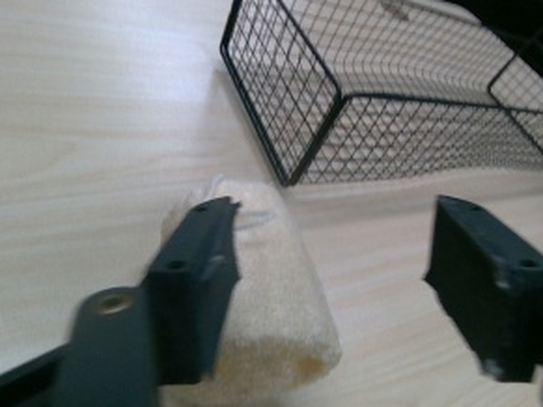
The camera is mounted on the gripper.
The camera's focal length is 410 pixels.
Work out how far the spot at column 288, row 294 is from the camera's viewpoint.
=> about 0.146 m
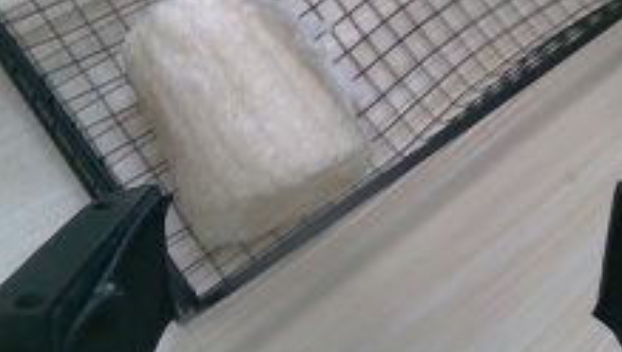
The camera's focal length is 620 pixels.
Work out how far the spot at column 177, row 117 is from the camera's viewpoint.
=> about 0.194 m
